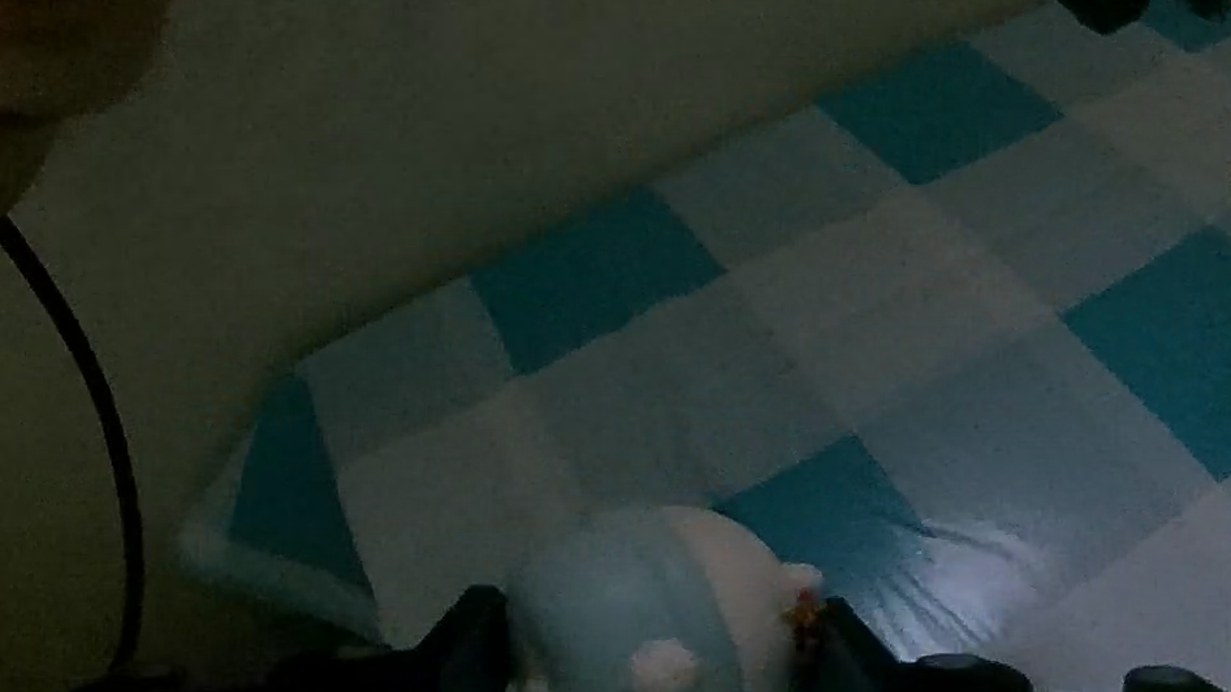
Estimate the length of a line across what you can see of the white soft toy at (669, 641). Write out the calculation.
Real size ≈ 4.2 cm
Edge pixels: (515, 660), (798, 627)
Size in pixels = √((798 - 515)² + (660 - 627)²) = 285 px
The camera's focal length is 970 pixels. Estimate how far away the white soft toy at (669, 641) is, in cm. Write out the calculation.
Depth = focal length × real size / size in pixels = 970 × 4.2 / 285 = 14.3 cm
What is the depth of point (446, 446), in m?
0.217
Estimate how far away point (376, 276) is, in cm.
24.6
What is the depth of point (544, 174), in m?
0.251
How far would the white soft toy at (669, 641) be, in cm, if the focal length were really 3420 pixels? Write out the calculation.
Depth = focal length × real size / size in pixels = 3420 × 4.2 / 285 = 50.4 cm
